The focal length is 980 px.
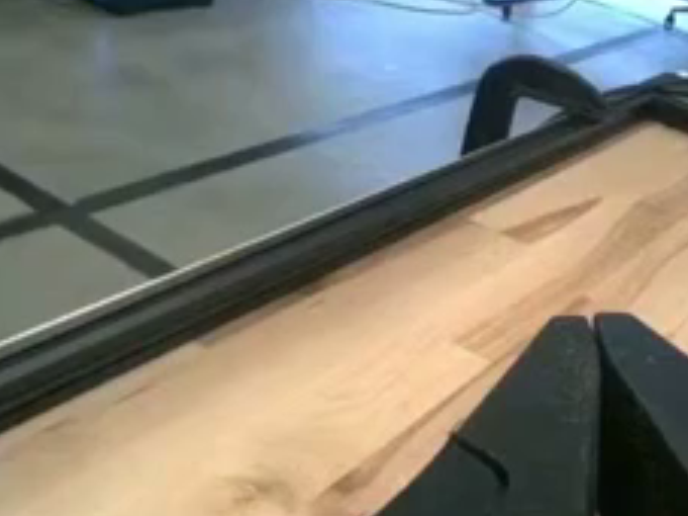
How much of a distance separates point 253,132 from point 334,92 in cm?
49.9

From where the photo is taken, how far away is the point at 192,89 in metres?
3.084

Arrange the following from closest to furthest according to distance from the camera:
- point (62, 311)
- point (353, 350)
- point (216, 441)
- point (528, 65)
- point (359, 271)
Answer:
point (216, 441) < point (353, 350) < point (359, 271) < point (528, 65) < point (62, 311)

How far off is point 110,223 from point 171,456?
6.591 ft

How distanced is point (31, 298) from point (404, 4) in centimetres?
278.9

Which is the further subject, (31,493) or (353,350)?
(353,350)

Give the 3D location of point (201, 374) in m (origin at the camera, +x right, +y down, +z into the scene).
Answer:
(-0.053, 0.044, 0.399)

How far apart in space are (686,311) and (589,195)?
13.5 centimetres

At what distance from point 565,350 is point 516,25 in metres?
4.448

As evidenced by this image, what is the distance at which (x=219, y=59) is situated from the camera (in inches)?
132.79

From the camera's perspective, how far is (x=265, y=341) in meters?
0.423

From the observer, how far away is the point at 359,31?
3.912 meters

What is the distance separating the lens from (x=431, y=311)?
1.521 ft

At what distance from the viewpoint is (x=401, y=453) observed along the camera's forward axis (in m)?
0.369

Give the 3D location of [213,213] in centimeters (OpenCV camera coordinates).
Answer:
(-29.6, -10.8, 240.3)

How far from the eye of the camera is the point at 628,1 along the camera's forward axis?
466.6cm

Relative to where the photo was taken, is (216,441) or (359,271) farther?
(359,271)

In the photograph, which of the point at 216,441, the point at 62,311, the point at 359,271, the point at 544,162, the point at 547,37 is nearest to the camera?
the point at 216,441

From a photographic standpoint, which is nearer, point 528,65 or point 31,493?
point 31,493

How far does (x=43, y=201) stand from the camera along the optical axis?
92.62 inches

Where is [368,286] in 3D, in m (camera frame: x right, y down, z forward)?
(0.013, 0.013, 0.476)

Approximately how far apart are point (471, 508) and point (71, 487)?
293 mm

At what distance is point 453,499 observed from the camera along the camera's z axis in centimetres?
6.6
